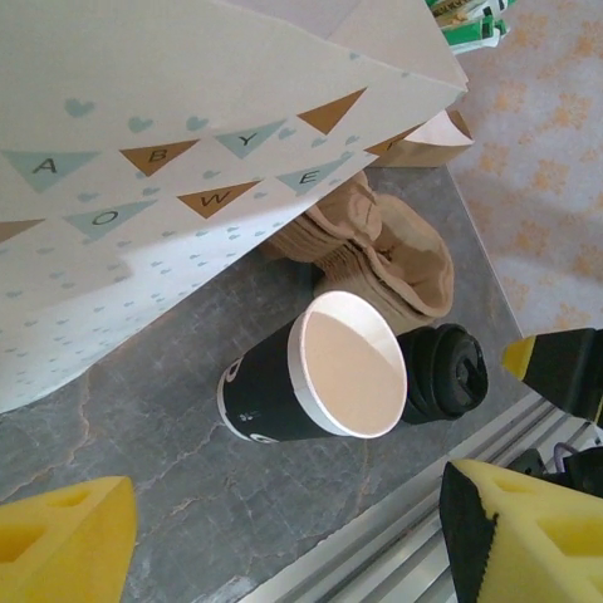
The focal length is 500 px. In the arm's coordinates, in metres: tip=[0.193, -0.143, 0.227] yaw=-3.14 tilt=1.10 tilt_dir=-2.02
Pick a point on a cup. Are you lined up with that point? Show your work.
Cup: pixel (327, 376)
Spot straight below the gripper: (5, 530)
Gap right in the image ~ 0.123 m
Gap up in the image ~ 0.079 m
Image right, in the arm's axes = (cos(yaw), sin(yaw)) = (cos(-3.14), sin(-3.14)) = (-1.000, -0.002)
Image up, in the arm's axes = (-sin(yaw), cos(yaw)) = (0.002, -1.000)
Move = gap right * image right + gap up * image up = 0.123 * (-1.000, -0.002) + 0.079 * (0.002, -1.000) = (-0.123, -0.079) m
Goal = tip + move = (0.193, -0.143) + (-0.123, -0.079) = (0.070, -0.222) m
Distance to move = sqrt((-0.123)**2 + (-0.079)**2) = 0.146 m
Lined up (within 0.02 m)? 0.146 >= 0.02, so no
